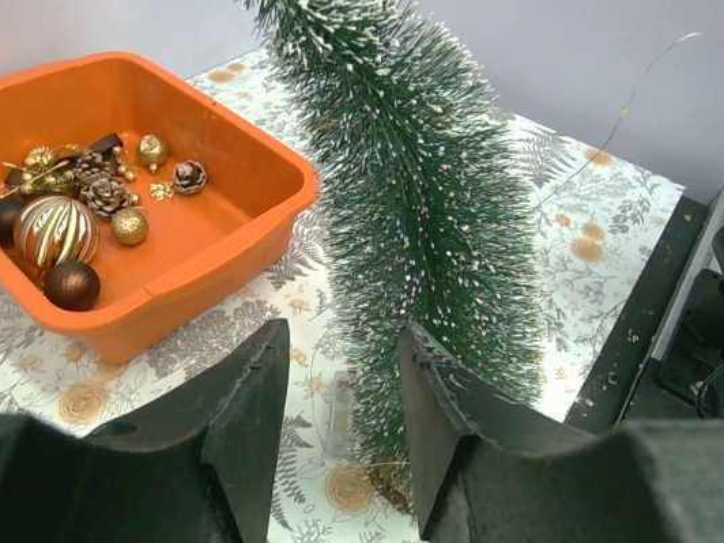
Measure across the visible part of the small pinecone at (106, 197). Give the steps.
Actual span ≈ 4.0 cm
Opposite edges: (92, 183), (119, 210)
Span in pixels = √((119 − 92)² + (210 − 183)²) = 38 px
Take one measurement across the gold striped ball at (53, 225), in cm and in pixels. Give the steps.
Actual span ≈ 6.6 cm
Opposite edges: (47, 196), (62, 262)
Span in pixels = √((62 − 47)² + (262 − 196)²) = 68 px
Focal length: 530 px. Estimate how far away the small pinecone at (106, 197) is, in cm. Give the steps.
Depth = focal length × actual span / span in pixels = 530 × 4.0 / 38 = 55.8 cm
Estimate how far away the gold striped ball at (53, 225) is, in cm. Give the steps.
Depth = focal length × actual span / span in pixels = 530 × 6.6 / 68 = 51.4 cm
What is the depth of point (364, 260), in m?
0.228
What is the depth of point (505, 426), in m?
0.075
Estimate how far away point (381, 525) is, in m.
0.403
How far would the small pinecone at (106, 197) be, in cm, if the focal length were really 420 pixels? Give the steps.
Depth = focal length × actual span / span in pixels = 420 × 4.0 / 38 = 44.2 cm
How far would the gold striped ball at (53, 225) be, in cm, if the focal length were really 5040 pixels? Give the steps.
Depth = focal length × actual span / span in pixels = 5040 × 6.6 / 68 = 489.2 cm
